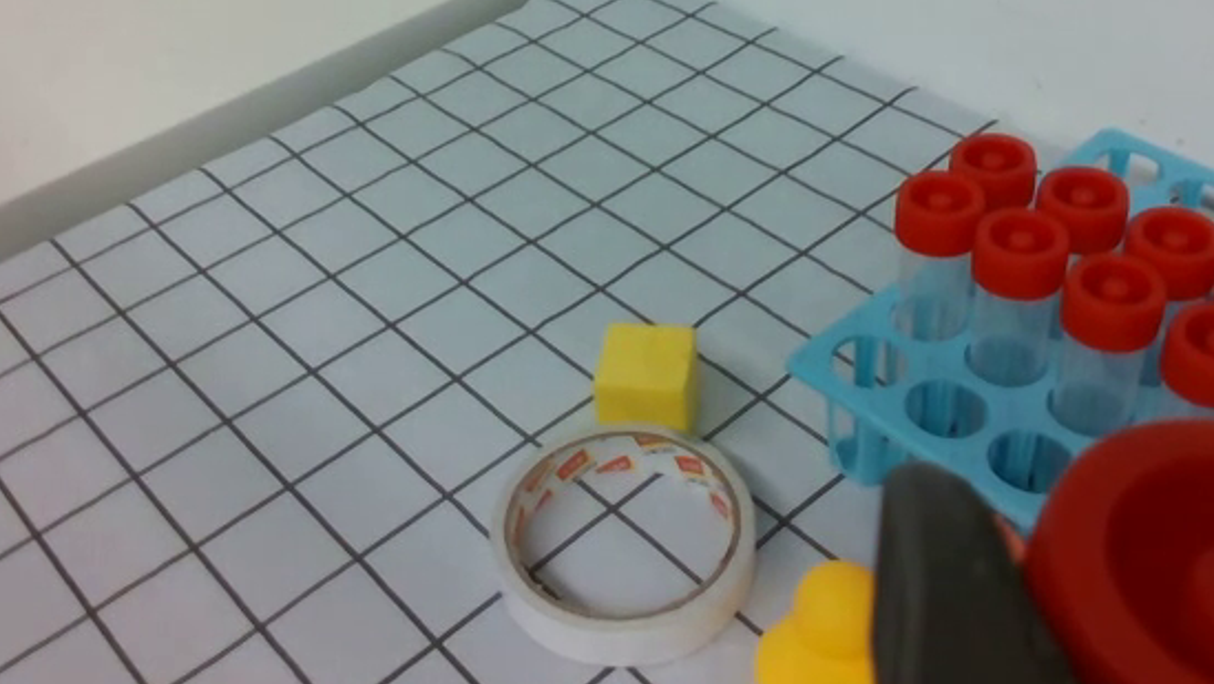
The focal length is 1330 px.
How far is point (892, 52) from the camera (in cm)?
71.0
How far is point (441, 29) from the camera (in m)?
0.831
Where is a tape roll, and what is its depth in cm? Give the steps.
Position in the image: (655, 636)
Endpoints: (492, 545), (752, 545)
Size in pixels = 752 - 492 = 260 px
Real size ≈ 9.0 cm
Distance from the camera = focal length · real size / size in pixels = 1330 · 9.0 / 260 = 46.0 cm
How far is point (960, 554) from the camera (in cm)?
9.4
